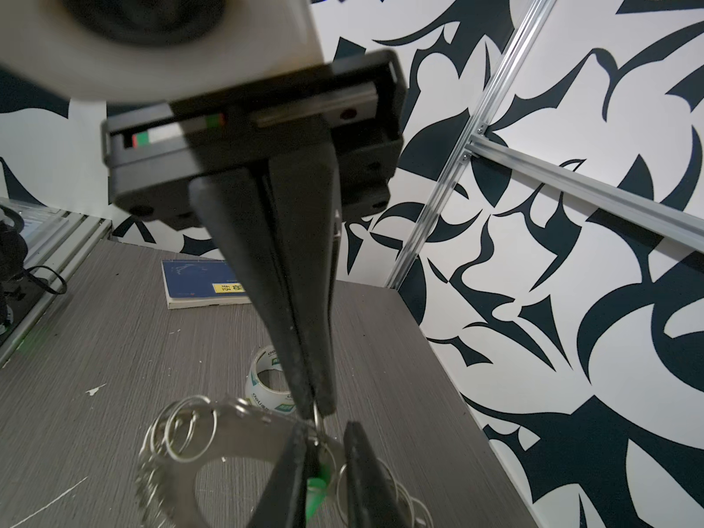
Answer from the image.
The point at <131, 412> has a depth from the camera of 339 mm.
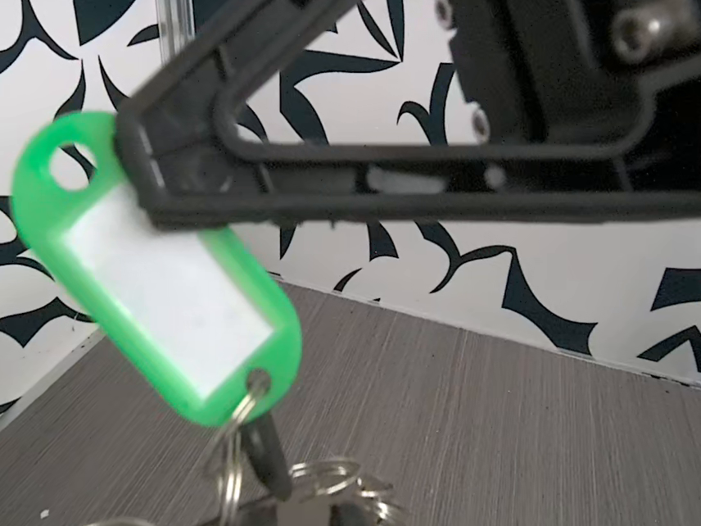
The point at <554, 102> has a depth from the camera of 83 mm.
